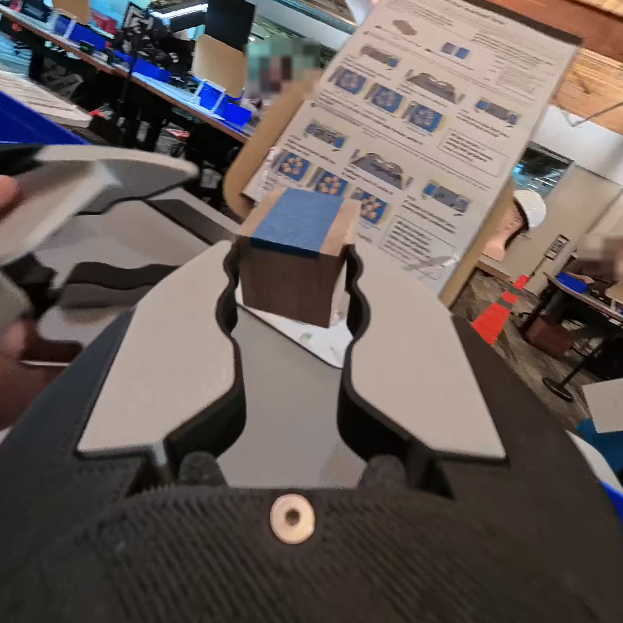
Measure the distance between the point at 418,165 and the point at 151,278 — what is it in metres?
0.40

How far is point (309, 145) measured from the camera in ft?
1.52

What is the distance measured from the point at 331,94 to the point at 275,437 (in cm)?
43.3

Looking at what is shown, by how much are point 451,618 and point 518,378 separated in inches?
1.93

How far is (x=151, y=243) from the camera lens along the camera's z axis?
21.67 inches

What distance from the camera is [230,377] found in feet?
0.25

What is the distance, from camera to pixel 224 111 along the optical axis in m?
2.03

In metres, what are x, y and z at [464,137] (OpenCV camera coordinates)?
(0.199, -0.230, 0.461)

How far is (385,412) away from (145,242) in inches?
22.15

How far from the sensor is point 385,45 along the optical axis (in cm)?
48.1

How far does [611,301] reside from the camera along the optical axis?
154.81 inches

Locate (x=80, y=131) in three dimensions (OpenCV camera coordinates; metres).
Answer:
(-0.454, -0.354, 0.654)

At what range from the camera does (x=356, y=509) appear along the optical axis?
0.184 ft

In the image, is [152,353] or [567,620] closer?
[567,620]

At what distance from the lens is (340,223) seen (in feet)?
0.44

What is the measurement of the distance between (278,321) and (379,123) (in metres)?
0.31

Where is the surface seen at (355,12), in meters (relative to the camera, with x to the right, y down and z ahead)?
(0.589, -4.019, 4.438)

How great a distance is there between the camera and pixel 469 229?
0.45 meters

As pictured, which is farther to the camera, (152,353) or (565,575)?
(152,353)

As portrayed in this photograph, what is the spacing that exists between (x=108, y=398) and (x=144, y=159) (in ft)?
0.30
